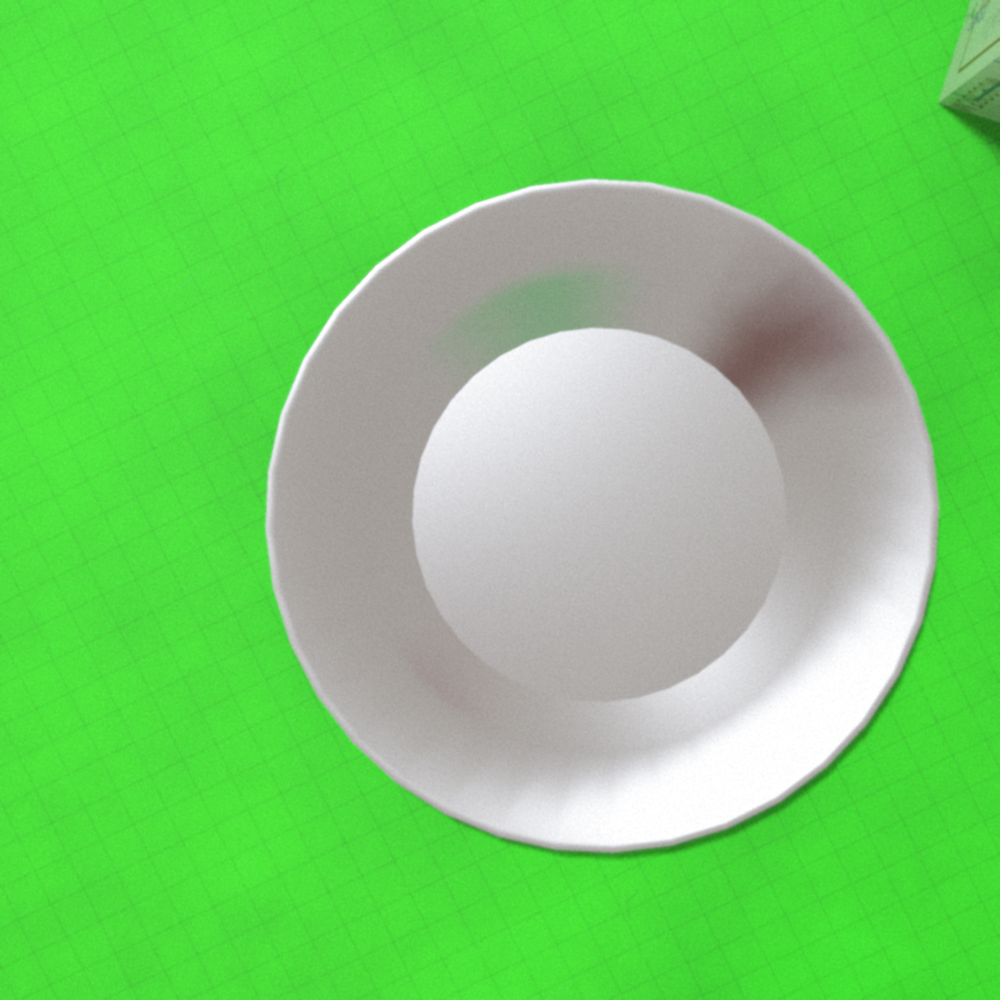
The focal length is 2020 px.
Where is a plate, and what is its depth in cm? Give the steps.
Location: (602, 516)
Edges: (302, 665), (902, 366)
Size in pixels = √((902 - 302)² + (665 - 366)²) = 670 px
Physical size ≈ 21.1 cm
Distance from the camera = focal length · physical size / size in pixels = 2020 · 21.1 / 670 = 63.6 cm
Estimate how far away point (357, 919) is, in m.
0.661
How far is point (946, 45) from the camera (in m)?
0.652
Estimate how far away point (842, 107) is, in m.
0.652
